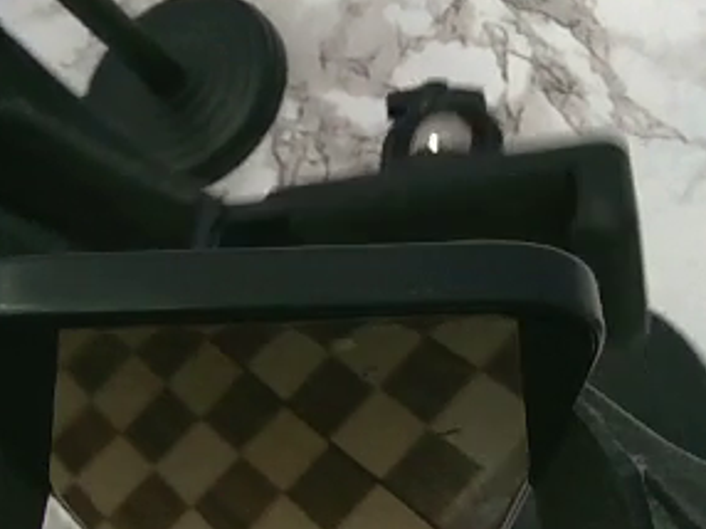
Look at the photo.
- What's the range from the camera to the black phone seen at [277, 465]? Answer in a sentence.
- Looking through the camera, the black phone seen at [277, 465] is about 13.0cm away.
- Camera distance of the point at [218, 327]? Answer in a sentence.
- From the lens, the point at [218, 327] is about 9.7cm away.
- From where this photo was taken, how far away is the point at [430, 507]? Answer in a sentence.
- The point at [430, 507] has a depth from the camera of 14.5cm.
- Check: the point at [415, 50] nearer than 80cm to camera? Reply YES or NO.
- YES.
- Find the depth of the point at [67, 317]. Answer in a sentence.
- From the viewpoint of this photo, the point at [67, 317] is 9.4cm away.
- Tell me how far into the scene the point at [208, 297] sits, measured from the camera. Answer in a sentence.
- The range from the camera to the point at [208, 297] is 9.4cm.
